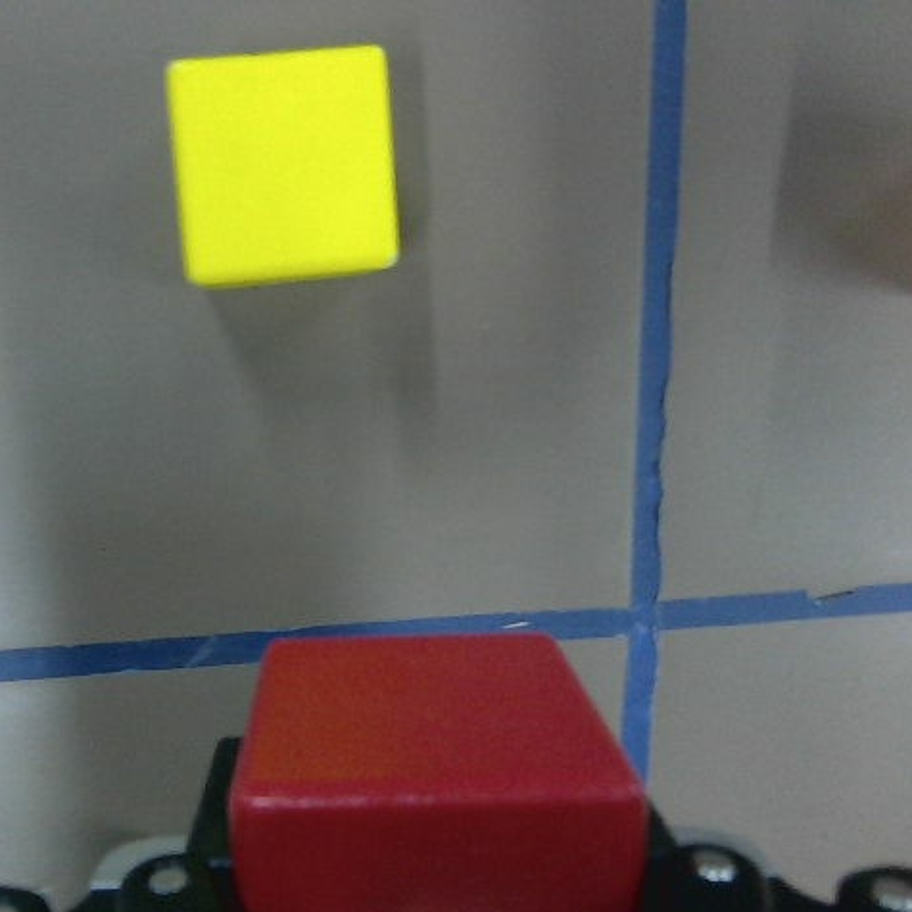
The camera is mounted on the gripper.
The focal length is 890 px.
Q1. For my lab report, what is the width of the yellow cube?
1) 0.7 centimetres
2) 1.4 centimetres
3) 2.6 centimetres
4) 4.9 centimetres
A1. 4

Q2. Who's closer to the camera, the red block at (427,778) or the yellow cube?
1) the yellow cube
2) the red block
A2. 2

